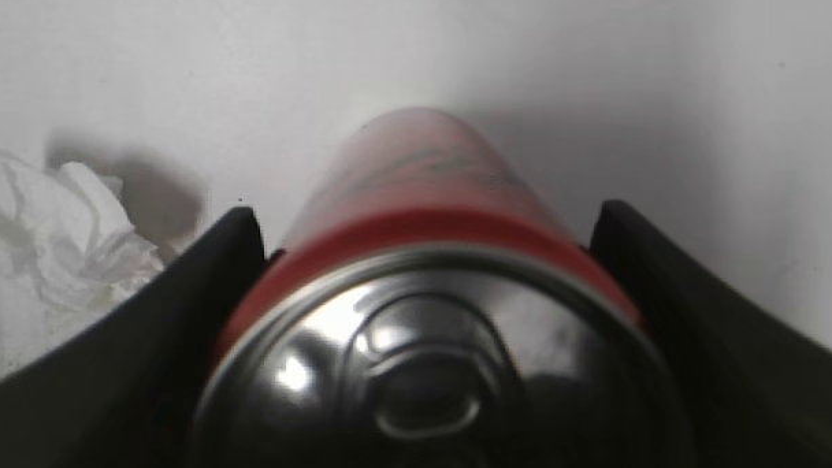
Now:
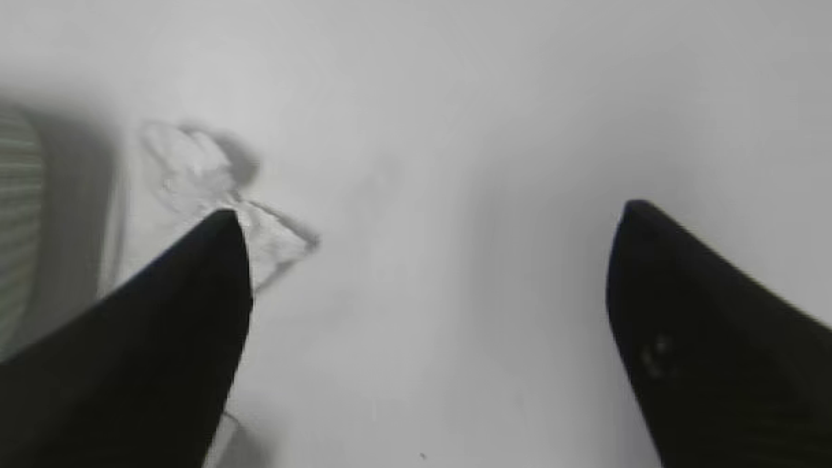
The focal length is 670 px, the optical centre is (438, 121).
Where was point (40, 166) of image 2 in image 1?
out of view
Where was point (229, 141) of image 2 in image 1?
[140, 162]
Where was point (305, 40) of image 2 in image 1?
out of view
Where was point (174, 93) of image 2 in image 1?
[29, 85]
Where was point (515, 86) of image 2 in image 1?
[640, 24]
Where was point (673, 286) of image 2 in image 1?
on the gripper
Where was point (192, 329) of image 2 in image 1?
on the gripper
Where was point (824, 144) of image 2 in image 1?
out of view
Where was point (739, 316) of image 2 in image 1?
on the gripper
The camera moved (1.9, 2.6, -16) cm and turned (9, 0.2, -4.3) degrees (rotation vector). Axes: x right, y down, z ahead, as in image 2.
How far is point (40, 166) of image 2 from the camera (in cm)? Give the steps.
Match in image 1: out of view, so can't triangulate
Depth ≈ 32.8 cm
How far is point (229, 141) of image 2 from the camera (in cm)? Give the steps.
Match in image 1: (140, 162)
Lens distortion: small
Corrected for the turn = (140, 162) rotated by (-9, -0.2, 4.3) degrees = (125, 246)
Shift in y = 246 - 141 = 105 px
Pixels from centre = 246 - 121 = 125 px
Depth = (focal length × move down - pixels from centre × move ahead) / shift = (670 × 2.6 - 125 × (-16)) / 105 = (1742 - (-2000)) / 105 = 3742 / 105 = 35.6 cm
